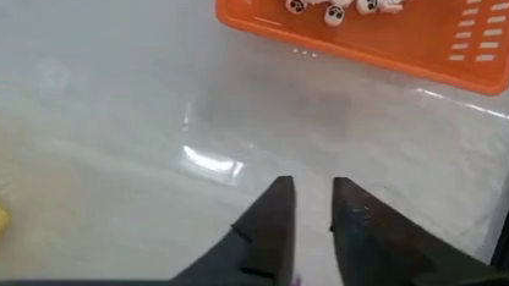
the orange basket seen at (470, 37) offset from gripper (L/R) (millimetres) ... 98 right
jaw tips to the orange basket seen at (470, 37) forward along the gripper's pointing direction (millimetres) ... 140
